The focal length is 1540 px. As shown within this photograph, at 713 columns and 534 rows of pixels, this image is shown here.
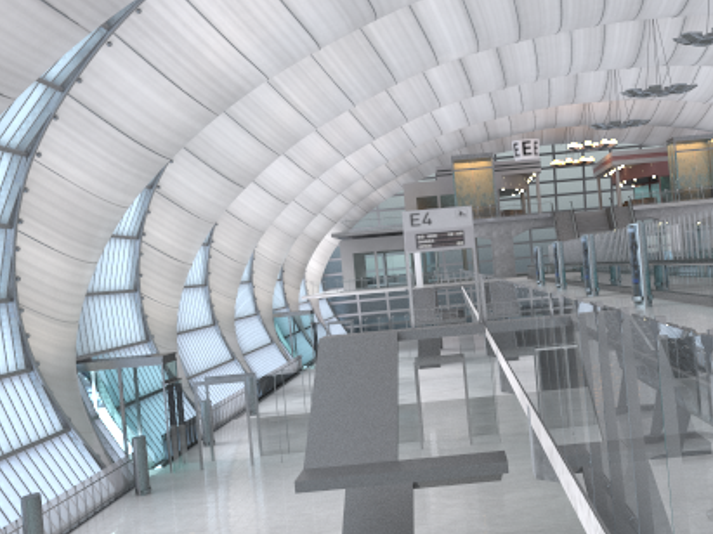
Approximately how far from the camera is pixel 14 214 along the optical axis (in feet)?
155

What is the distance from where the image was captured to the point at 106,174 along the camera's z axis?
4894 cm

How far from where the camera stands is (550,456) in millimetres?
11407

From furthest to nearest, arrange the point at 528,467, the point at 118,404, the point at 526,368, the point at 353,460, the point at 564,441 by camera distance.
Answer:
the point at 118,404
the point at 528,467
the point at 353,460
the point at 526,368
the point at 564,441

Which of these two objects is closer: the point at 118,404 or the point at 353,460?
the point at 353,460

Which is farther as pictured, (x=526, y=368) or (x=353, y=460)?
(x=353, y=460)

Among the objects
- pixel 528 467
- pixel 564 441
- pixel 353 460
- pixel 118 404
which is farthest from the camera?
pixel 118 404

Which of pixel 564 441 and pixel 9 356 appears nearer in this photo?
pixel 564 441

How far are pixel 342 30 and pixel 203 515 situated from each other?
16887 mm

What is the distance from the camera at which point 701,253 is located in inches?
1622

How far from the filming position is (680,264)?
34.9m

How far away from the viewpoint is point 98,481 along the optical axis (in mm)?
46873

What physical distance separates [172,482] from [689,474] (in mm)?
48327

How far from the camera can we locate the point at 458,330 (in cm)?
3290

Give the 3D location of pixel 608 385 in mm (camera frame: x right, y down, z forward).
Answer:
(1037, 491, 6287)

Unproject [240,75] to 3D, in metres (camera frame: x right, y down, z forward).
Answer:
(-3.65, -6.10, 49.49)

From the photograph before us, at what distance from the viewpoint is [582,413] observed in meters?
7.82

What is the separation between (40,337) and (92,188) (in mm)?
5038

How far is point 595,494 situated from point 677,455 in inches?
121

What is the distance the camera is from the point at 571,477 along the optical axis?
9.27 metres

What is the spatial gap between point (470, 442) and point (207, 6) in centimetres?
1801

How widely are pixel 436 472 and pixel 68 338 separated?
27.3 m

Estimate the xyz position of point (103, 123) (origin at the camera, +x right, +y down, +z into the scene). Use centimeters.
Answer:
(-757, -432, 4739)
